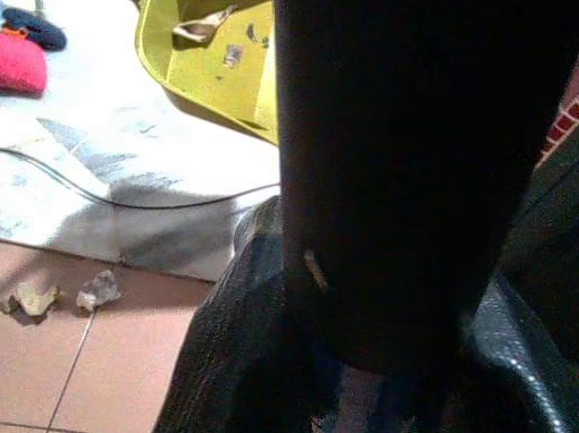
range the spot at pixel (116, 108) to the spot at pixel (67, 306) (cm)	46.9
measured depth of the spot at pixel (90, 401) (cm)	76.5
estimated depth of the spot at pixel (30, 194) (cm)	90.2
camera-nearest of the spot at pixel (361, 406) and the spot at pixel (10, 95)	spot at pixel (361, 406)
distant one of the spot at pixel (430, 387), the spot at pixel (67, 306)	spot at pixel (67, 306)
true distance the spot at pixel (90, 401) to the spot at pixel (430, 387) (cm)	82.4
the spot at pixel (361, 406)–the spot at pixel (30, 194) distance (cm)	97.8
camera-to-spot at pixel (116, 108) distance (cm)	105.9
